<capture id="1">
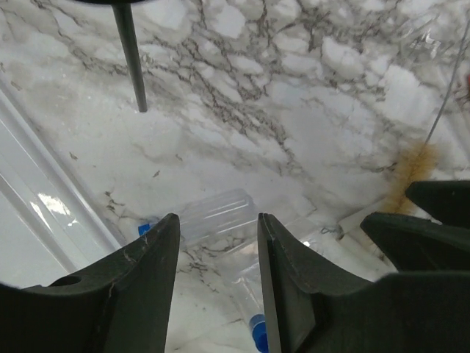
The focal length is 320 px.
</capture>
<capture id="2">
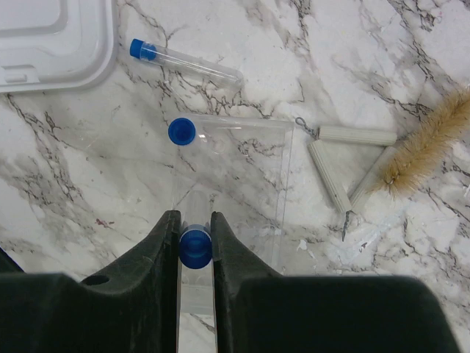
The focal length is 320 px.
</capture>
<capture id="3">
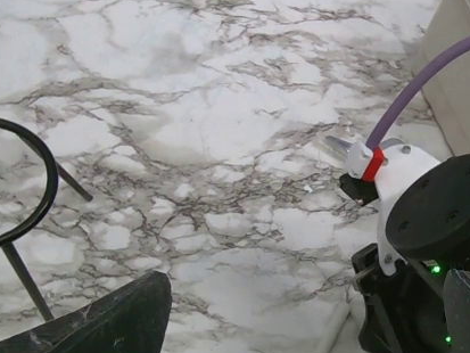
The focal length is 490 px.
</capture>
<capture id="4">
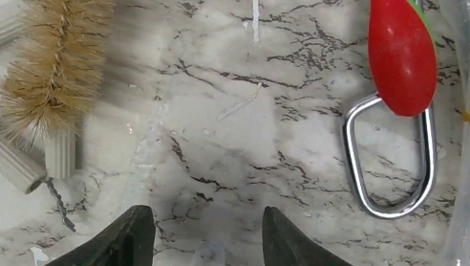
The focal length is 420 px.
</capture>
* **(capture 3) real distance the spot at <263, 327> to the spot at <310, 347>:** 41 mm.
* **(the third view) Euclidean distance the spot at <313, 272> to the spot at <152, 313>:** 301 mm.
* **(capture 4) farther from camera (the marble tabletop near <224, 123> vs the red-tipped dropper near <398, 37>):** The marble tabletop.
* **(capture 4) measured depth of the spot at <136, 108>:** 151 mm.
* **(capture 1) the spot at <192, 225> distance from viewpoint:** 236 mm.
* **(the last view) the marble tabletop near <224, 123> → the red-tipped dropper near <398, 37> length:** 63 mm.
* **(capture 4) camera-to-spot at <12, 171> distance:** 144 mm.
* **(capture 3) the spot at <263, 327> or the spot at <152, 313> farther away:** The spot at <263, 327>.
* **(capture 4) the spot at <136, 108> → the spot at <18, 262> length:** 88 mm.
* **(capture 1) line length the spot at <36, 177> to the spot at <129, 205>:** 60 mm.
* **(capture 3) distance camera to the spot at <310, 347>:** 386 mm.
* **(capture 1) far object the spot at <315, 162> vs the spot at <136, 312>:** The spot at <315, 162>.
